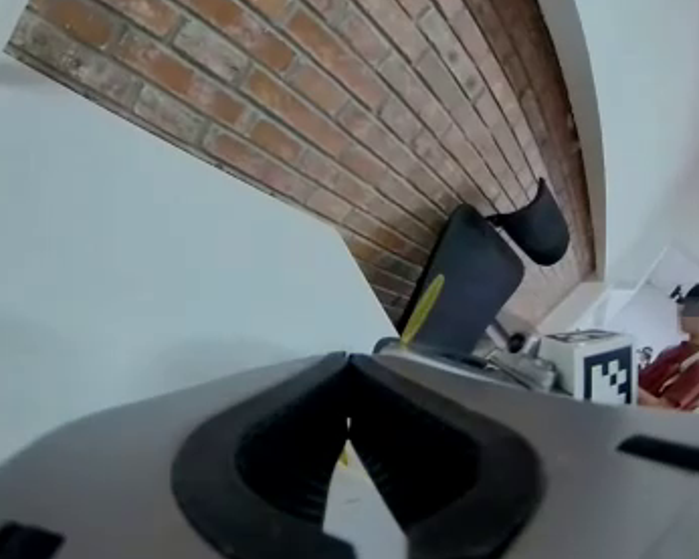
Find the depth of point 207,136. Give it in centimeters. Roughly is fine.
approx. 44 centimeters
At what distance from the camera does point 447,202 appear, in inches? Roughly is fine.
approx. 32 inches
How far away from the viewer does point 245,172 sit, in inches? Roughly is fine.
approx. 20 inches
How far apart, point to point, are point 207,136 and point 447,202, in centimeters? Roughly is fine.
approx. 64 centimeters
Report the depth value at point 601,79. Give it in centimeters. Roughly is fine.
approx. 51 centimeters
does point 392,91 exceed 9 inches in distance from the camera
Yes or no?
yes
